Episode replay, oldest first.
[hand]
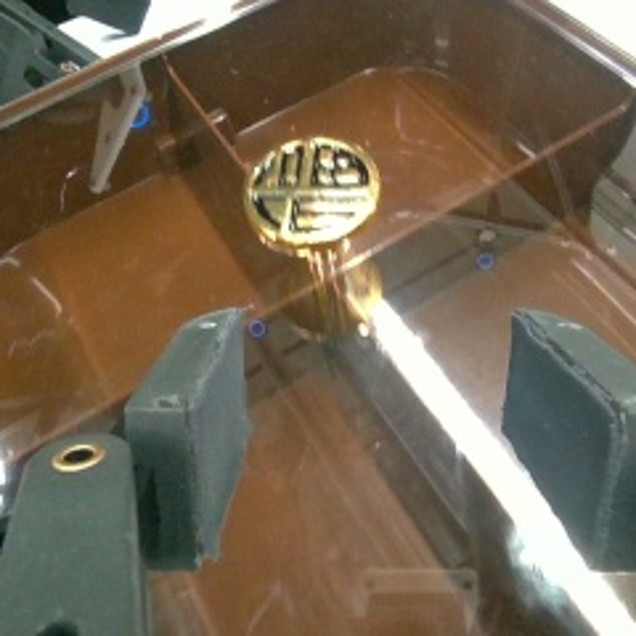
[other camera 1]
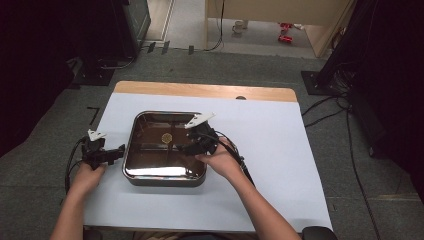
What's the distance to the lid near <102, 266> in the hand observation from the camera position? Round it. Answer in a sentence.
Along the camera's viewing axis, the lid near <102, 266> in the hand observation is 24 centimeters out.
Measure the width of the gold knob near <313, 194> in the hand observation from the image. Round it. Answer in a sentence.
Edge to edge, the gold knob near <313, 194> in the hand observation spans 3 centimeters.
